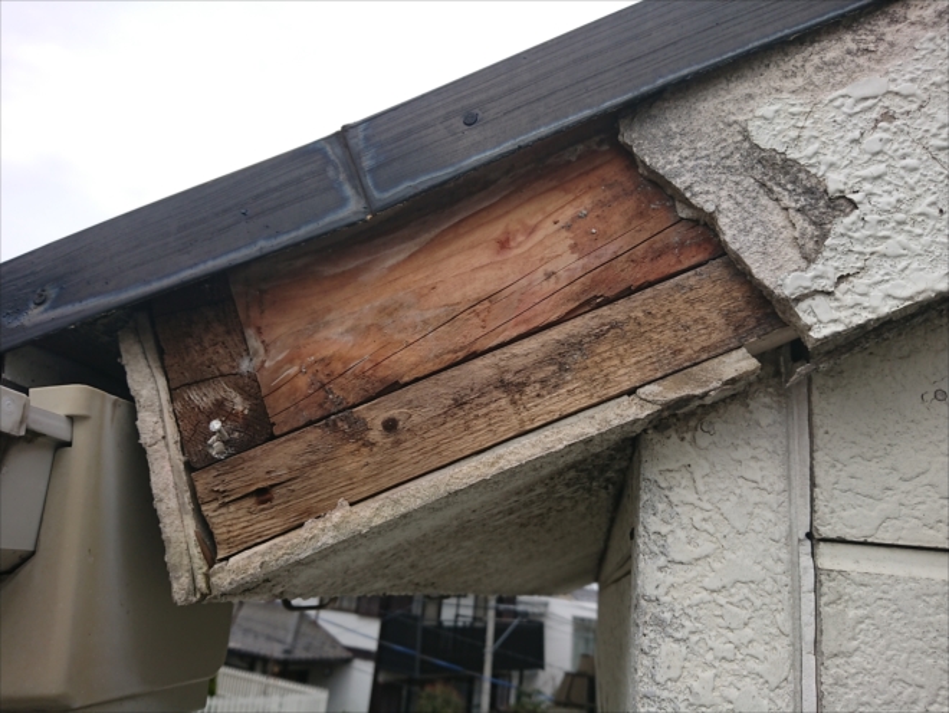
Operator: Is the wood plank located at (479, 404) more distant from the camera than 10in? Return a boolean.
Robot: true
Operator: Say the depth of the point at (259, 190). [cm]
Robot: approx. 69.3cm
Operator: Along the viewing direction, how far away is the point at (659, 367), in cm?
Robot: approx. 68.8cm
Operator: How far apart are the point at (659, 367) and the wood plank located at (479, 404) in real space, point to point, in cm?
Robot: approx. 15.2cm
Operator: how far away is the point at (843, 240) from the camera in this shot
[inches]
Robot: approx. 26.4in
